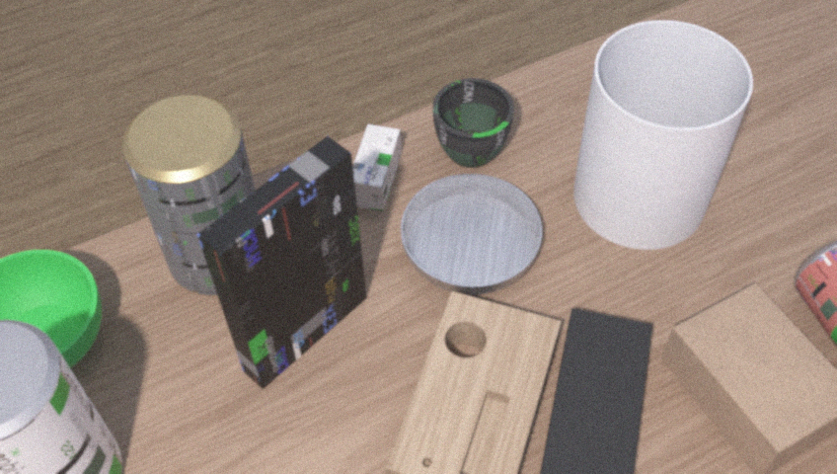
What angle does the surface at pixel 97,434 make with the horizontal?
roughly 90 degrees
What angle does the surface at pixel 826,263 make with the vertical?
roughly 49 degrees
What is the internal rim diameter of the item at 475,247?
roughly 0.089 metres
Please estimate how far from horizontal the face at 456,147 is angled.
roughly 82 degrees
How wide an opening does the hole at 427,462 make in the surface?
roughly 0.006 metres
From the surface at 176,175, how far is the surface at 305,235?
roughly 0.079 metres
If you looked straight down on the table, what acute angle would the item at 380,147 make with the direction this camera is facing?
roughly 14 degrees
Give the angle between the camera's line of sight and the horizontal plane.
roughly 54 degrees
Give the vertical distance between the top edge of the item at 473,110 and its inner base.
roughly 0.041 metres
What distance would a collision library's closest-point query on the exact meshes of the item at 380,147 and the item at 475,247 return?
roughly 0.020 metres
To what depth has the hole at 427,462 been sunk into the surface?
roughly 0.006 metres
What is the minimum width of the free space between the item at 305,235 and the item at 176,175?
roughly 0.043 metres
